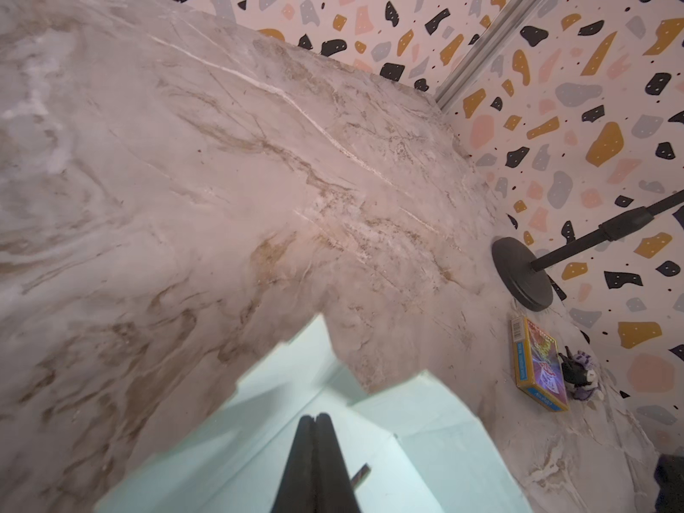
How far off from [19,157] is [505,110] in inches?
29.01

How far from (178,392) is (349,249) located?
0.189 m

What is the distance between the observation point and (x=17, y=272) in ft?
0.465

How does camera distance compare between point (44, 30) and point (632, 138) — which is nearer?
point (44, 30)

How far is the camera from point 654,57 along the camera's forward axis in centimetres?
49.3

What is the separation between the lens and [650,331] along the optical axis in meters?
0.510

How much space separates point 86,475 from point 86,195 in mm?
156

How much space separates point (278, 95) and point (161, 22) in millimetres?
135

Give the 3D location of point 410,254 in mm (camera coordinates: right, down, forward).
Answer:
(78, -1, 349)

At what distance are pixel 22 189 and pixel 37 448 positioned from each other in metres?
0.141

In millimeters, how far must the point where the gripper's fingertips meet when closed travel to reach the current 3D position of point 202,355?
116

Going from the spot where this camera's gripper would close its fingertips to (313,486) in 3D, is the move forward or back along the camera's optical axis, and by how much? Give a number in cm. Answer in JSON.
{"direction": "back", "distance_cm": 2.7}

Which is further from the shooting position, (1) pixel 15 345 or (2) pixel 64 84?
(2) pixel 64 84

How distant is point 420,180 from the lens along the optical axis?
1.485ft

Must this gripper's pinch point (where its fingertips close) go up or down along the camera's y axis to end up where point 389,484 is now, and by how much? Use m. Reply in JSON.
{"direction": "down", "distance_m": 0.045}

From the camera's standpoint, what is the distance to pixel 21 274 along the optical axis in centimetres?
14.2

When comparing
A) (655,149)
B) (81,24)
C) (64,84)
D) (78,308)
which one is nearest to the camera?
(78,308)

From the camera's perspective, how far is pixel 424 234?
385mm

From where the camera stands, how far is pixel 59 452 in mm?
121

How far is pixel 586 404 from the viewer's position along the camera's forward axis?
1.341ft

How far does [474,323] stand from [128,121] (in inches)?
15.57

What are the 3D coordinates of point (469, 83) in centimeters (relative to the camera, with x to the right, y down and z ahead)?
(26.9, -34.7, 66.9)

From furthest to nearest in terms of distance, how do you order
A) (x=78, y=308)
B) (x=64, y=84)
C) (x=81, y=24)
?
(x=81, y=24) > (x=64, y=84) > (x=78, y=308)

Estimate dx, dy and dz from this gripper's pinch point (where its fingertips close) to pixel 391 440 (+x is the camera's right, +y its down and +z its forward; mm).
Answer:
(33, 26, 44)

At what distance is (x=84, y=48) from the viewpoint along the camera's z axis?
0.232 metres

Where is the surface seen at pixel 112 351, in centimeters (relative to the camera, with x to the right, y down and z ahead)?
(-13.1, 5.0, 15.0)

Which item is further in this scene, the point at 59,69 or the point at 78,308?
the point at 59,69
